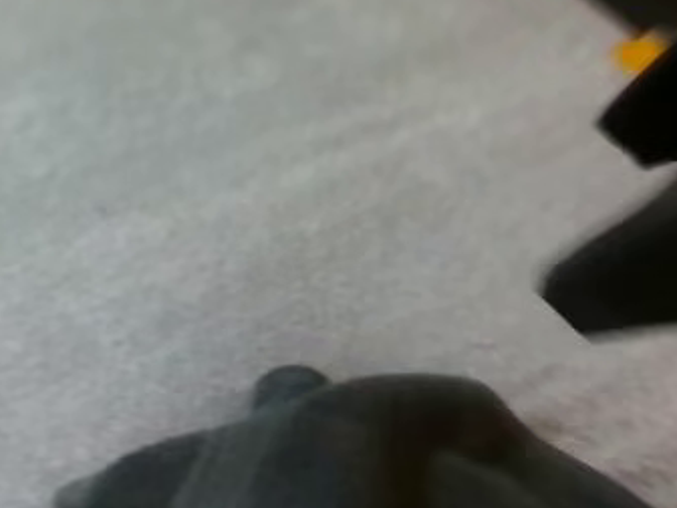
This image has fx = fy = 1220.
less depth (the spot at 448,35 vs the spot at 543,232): The spot at 543,232
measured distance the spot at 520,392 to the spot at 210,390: 5.5 inches
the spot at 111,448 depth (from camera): 19.6 inches
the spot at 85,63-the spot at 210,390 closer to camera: The spot at 210,390
